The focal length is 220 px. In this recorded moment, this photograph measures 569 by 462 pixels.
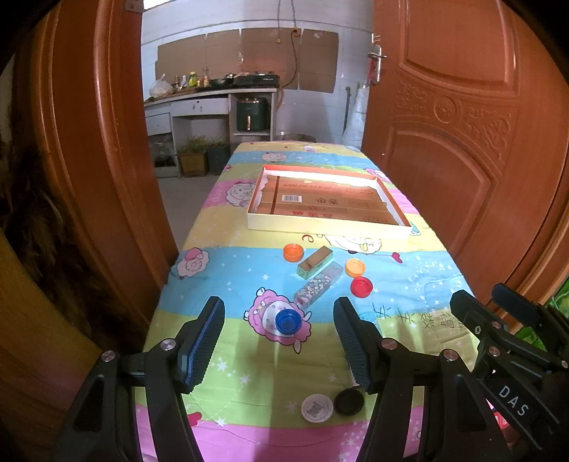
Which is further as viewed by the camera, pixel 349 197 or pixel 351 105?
pixel 351 105

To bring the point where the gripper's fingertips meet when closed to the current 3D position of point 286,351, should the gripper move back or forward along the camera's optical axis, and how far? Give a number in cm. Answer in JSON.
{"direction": "forward", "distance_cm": 9.1}

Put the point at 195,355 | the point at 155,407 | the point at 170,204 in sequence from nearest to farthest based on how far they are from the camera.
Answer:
the point at 155,407, the point at 195,355, the point at 170,204

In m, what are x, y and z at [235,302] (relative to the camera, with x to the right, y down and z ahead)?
(-0.058, 0.075, 0.267)

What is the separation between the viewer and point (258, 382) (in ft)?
0.631

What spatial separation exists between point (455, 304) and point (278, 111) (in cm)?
215.3

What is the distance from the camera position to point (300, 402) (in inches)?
6.95

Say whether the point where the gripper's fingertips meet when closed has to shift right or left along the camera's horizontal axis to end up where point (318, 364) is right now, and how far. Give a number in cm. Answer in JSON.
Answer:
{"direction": "right", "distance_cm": 4.0}

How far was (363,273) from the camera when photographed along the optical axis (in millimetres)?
310

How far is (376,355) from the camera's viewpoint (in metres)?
0.068

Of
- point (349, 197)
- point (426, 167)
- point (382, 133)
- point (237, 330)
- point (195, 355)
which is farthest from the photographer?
point (382, 133)

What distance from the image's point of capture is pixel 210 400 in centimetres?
17.0

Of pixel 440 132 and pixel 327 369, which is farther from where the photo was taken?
pixel 440 132

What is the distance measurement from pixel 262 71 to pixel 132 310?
2146 mm

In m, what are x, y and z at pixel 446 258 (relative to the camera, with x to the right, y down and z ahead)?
(0.323, 0.030, 0.341)

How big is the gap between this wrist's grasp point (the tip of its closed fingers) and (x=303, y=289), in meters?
0.141

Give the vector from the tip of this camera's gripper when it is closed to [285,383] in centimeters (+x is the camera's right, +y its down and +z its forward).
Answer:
(0.5, 11.0, 6.2)

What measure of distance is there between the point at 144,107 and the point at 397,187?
192.8cm

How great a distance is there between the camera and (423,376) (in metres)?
0.058

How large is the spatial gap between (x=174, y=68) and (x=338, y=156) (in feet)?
6.822

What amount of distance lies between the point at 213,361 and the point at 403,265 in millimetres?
316

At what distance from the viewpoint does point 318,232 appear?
374 millimetres

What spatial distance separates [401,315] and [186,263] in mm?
318

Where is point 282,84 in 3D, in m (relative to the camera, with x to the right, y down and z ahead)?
(0.009, -1.474, 1.644)

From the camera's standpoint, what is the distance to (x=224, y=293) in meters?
0.276

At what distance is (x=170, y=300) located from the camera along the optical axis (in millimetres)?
258

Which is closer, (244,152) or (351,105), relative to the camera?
(244,152)
